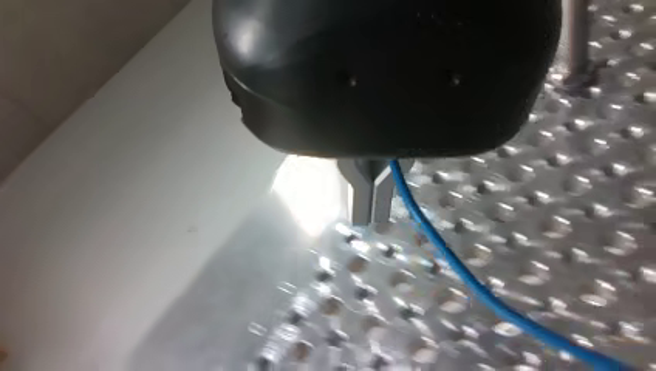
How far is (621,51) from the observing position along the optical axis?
211 millimetres

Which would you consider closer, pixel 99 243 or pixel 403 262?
pixel 403 262

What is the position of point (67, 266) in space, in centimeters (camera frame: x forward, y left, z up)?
(139.4, 78.5, -19.6)

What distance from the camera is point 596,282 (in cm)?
15.3

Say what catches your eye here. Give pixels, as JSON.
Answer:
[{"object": "thin blue cable", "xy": [455, 268]}]

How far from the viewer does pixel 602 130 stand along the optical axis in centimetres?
18.8

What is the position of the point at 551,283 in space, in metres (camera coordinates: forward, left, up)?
(0.157, -0.073, -0.028)

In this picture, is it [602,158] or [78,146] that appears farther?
[78,146]

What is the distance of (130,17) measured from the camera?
2191mm

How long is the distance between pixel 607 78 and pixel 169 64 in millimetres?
2074

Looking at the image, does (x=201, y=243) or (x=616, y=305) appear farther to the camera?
(x=201, y=243)

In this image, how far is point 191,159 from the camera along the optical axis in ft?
4.94

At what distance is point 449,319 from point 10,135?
7.350 ft

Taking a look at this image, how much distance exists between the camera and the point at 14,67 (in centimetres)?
187.7

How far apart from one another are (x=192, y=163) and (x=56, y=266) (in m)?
0.50

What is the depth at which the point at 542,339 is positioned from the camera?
0.15m

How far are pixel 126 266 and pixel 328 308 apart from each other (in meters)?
1.26

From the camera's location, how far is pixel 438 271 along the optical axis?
17.6cm
